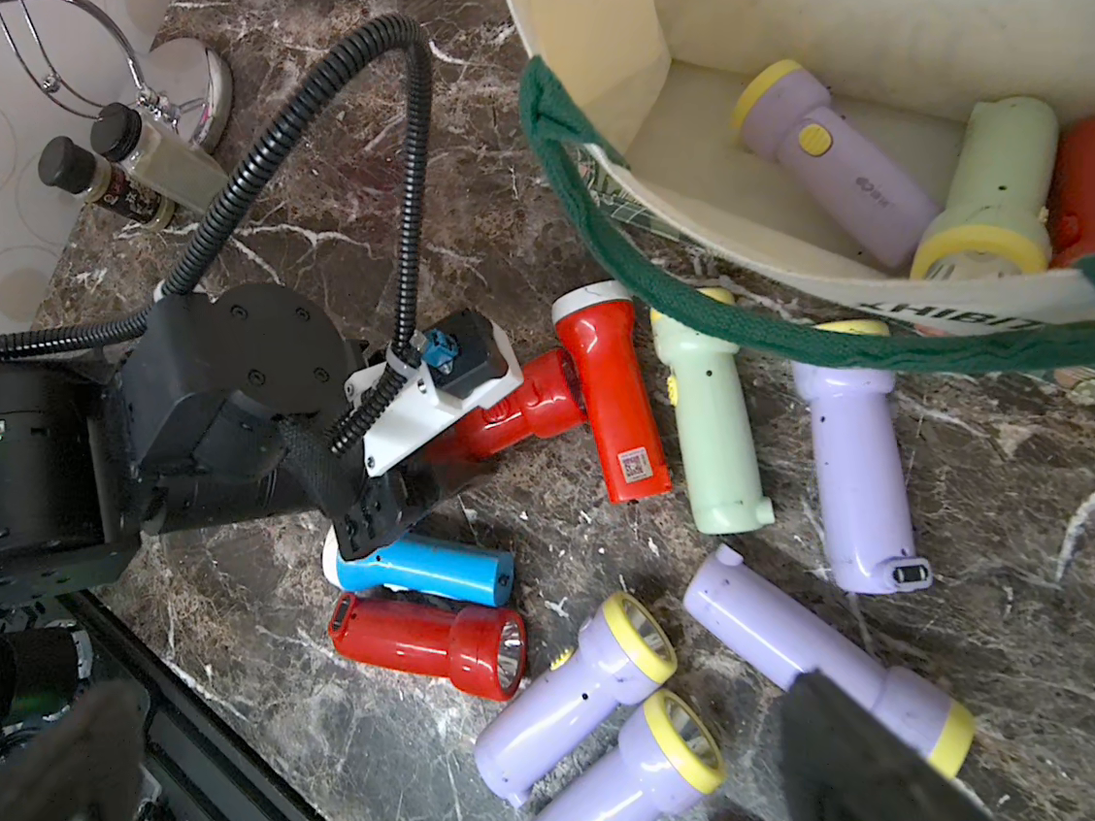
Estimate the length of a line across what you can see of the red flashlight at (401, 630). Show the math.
True size ≈ 12.4 cm
Opposite edges: (333, 614), (525, 660)
Size in pixels = √((525 − 333)² + (660 − 614)²) = 197 px
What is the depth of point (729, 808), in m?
0.333
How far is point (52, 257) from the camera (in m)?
0.730
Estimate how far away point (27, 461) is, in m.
0.229
